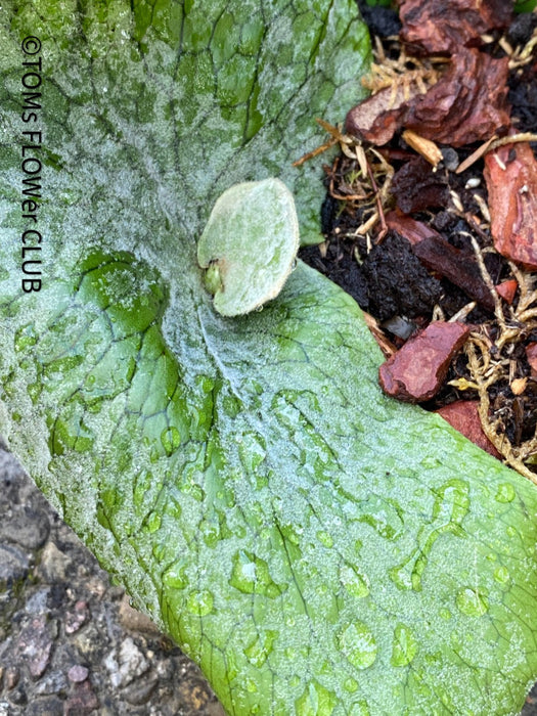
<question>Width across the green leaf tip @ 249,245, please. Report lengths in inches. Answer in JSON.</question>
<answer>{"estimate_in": 1}</answer>
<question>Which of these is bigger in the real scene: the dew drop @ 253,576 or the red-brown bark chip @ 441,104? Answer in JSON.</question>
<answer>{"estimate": "red-brown bark chip"}</answer>
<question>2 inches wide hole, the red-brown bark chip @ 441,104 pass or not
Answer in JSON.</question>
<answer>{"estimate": true}</answer>
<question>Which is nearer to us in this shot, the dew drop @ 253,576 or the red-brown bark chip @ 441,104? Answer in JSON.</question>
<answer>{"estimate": "dew drop"}</answer>
